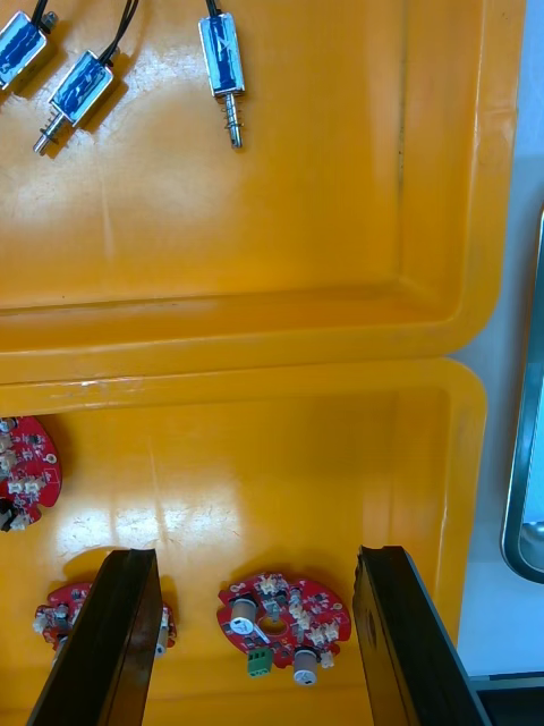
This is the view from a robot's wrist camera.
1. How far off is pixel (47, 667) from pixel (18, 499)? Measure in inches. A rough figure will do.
6 inches
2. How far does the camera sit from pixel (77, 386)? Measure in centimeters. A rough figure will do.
19 centimeters from the camera.
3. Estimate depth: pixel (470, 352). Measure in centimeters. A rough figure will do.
26 centimeters, roughly.
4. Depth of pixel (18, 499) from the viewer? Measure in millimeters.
It's about 263 millimeters away.
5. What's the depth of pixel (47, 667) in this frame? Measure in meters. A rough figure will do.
Its depth is about 0.33 meters.
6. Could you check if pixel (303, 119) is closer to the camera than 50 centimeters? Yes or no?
yes
